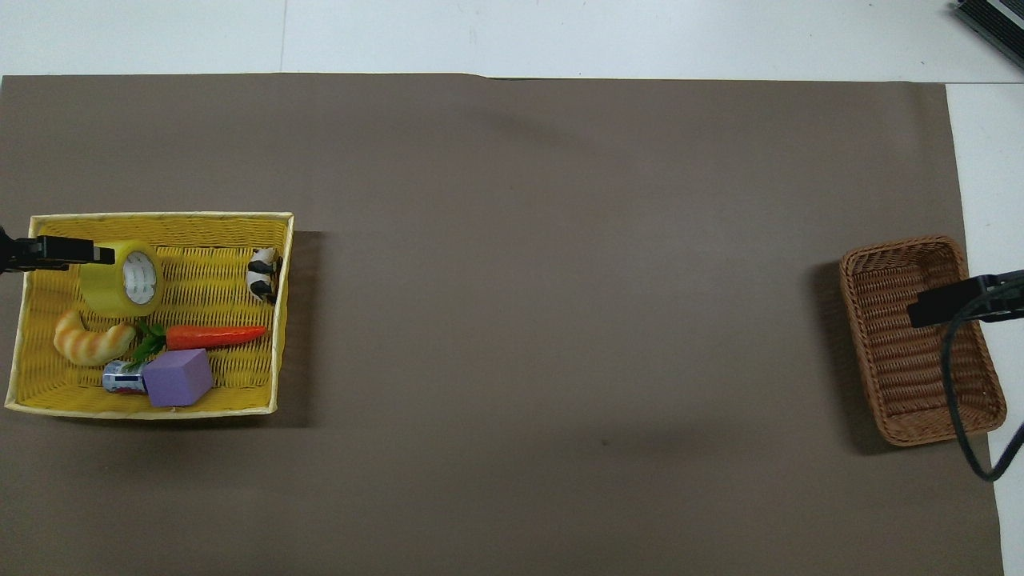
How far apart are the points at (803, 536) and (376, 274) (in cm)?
77.4
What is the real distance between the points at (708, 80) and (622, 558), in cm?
78.7
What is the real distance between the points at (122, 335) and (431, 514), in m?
0.536
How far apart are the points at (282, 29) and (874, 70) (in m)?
1.021
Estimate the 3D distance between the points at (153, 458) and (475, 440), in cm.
48.3
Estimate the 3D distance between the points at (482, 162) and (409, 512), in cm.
56.4
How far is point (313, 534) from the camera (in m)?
0.822
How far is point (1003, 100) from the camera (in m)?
0.928
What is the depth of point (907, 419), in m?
0.833
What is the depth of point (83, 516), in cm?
81.9
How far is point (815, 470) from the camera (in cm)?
84.9
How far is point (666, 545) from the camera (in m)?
0.827
